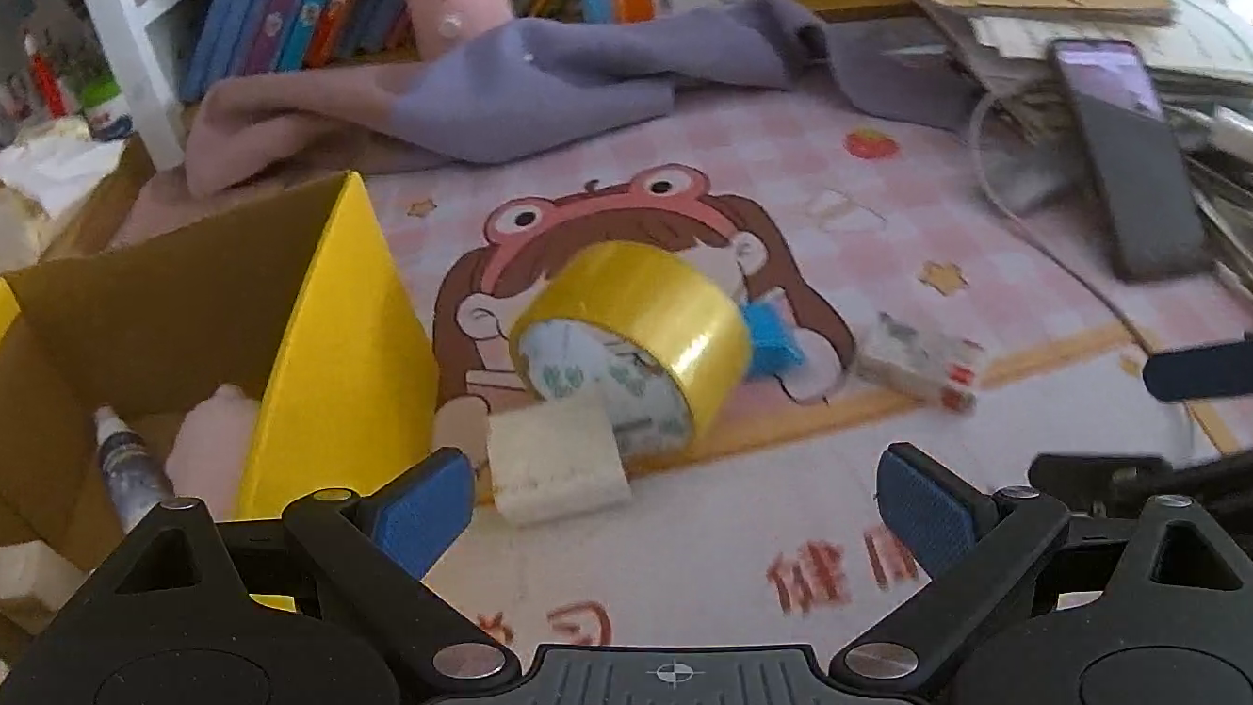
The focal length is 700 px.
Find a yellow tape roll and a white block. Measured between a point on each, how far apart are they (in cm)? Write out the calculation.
Yellow tape roll: at (630, 320), depth ≈ 23.3 cm
White block: at (552, 452), depth ≈ 25.3 cm
Difference across the image ≈ 5.9 cm
Depth difference = 25.3 − 23.3 = 2.0 cm
Straight-line distance = √(difference across the image² + depth difference²) = √(5.9² + 2.0²) = 6.2 cm
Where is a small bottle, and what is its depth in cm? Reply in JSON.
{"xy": [134, 474], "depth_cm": 24.2}
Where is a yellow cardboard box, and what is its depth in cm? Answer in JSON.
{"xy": [243, 303], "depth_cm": 26.9}
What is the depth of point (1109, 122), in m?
0.351
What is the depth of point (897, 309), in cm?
33.2
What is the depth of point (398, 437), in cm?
25.1
